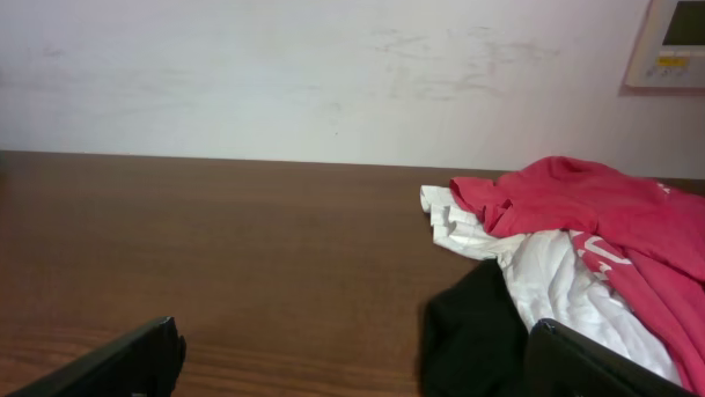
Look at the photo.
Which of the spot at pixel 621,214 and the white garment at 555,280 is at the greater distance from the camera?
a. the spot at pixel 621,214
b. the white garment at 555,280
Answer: a.
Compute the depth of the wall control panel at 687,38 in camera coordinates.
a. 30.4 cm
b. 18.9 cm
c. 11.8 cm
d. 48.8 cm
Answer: d.
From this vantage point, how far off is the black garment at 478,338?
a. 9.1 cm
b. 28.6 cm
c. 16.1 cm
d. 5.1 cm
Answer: b.
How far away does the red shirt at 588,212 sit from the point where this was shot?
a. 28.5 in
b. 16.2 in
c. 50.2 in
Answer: b.
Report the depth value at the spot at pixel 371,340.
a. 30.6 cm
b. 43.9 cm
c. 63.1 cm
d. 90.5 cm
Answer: a.
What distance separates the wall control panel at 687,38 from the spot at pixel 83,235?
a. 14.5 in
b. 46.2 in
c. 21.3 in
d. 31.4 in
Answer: d.
